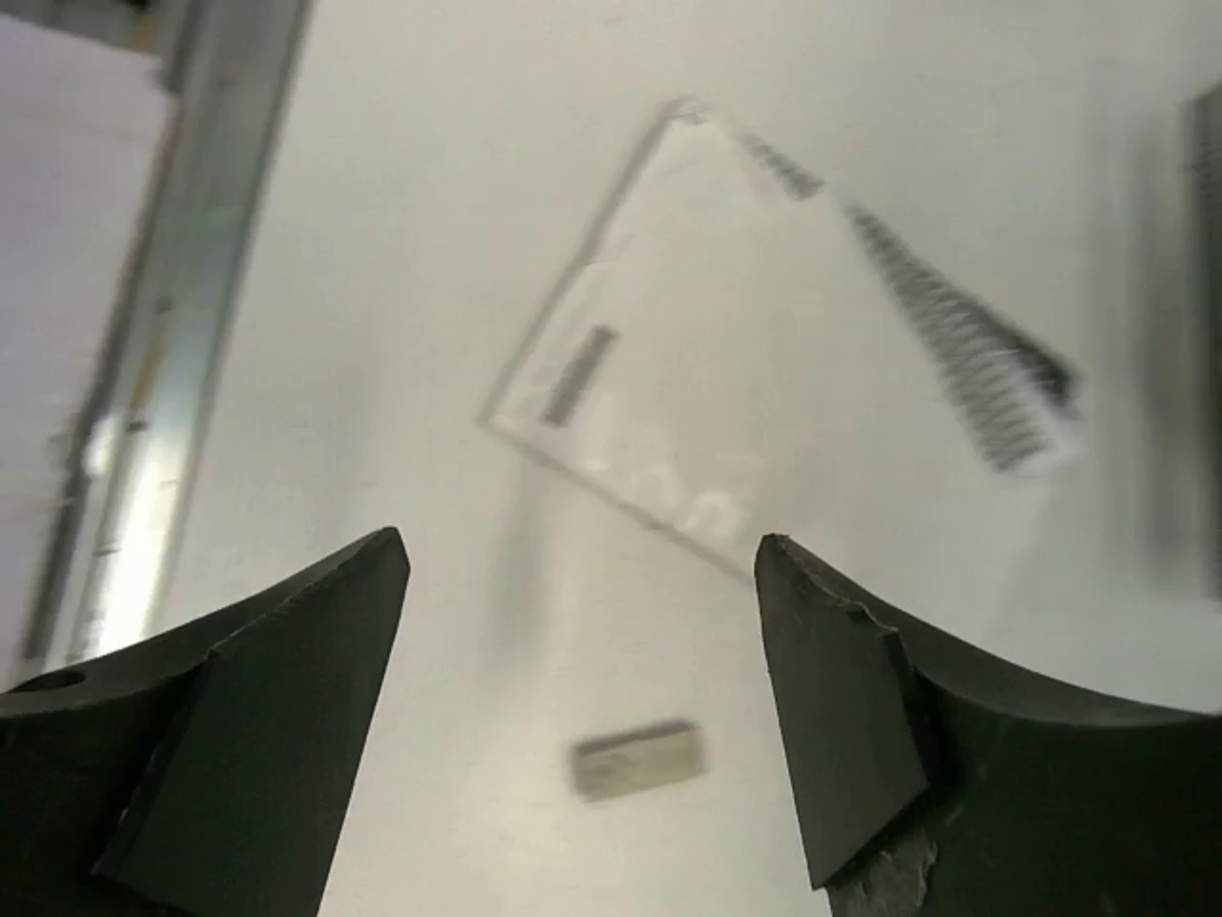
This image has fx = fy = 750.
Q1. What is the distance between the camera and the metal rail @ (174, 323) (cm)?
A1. 30.3cm.

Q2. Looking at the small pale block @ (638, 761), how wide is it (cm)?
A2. 2.5cm.

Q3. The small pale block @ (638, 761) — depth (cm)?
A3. 31.3cm.

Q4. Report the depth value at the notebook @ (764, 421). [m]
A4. 0.332m.

